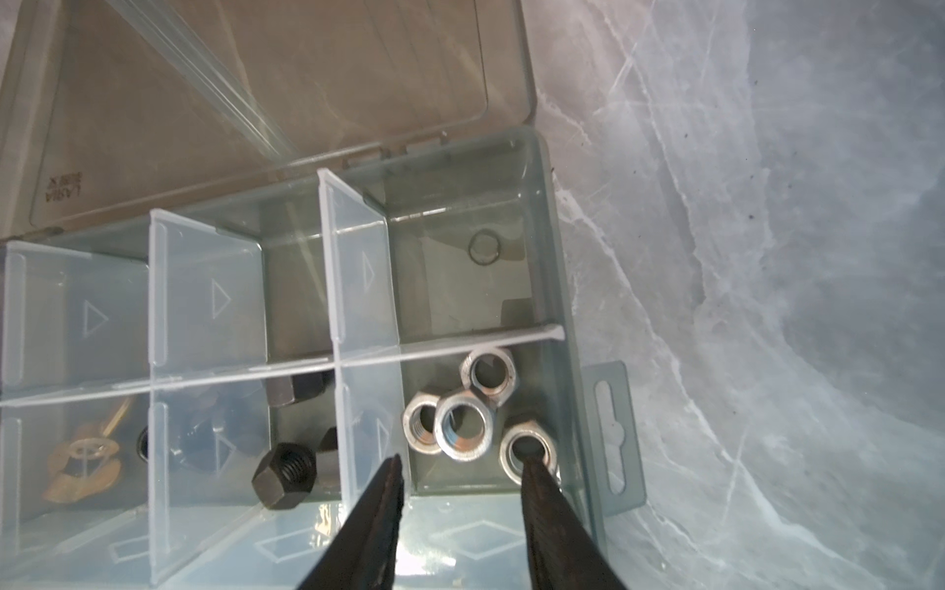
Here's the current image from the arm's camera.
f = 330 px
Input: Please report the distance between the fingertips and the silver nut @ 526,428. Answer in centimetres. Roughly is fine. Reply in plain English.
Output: Distance from the claw tips to the silver nut @ 526,428 is estimated at 5 centimetres.
